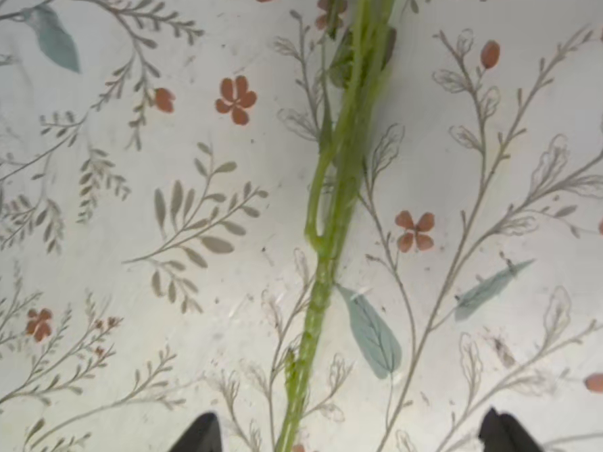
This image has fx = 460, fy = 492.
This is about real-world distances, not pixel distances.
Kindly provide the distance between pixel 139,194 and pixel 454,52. 5.1 inches
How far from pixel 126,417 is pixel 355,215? 4.9 inches
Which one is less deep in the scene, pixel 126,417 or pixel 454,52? pixel 454,52
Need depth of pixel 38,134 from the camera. 8.1 inches
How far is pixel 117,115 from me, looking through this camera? 7.5 inches
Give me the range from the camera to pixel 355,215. 6.1 inches
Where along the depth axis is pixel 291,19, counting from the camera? 6.2 inches
